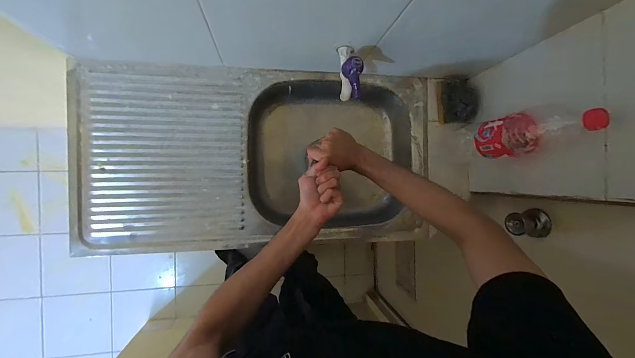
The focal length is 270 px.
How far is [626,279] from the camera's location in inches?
22.43

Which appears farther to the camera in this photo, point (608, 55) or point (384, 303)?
point (384, 303)

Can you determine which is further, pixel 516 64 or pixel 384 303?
pixel 384 303

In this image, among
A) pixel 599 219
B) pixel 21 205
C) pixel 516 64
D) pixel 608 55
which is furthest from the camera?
pixel 21 205

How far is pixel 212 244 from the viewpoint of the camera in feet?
2.000

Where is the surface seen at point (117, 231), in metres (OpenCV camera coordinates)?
(-0.427, 0.111, 0.587)

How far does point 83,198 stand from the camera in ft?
1.884

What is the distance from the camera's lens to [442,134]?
2.281ft

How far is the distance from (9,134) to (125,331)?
1083 mm

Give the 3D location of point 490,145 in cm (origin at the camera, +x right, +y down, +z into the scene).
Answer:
(33.9, -6.5, 53.7)

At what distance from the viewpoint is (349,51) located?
0.534 m

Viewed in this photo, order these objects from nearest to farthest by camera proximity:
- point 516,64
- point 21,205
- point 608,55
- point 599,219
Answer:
point 608,55 < point 599,219 < point 516,64 < point 21,205

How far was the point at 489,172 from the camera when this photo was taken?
0.648m

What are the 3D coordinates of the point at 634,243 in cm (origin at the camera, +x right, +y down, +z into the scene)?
(60.5, 12.4, 52.4)

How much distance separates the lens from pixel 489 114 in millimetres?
722

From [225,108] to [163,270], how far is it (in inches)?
46.62

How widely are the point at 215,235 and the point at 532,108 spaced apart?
2.454ft

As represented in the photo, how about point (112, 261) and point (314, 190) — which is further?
point (112, 261)

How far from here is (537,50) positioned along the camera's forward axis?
55.7 centimetres

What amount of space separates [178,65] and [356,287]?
1.353 m

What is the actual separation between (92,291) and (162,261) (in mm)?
335

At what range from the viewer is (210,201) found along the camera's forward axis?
61.7 cm

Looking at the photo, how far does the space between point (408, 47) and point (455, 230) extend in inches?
15.27
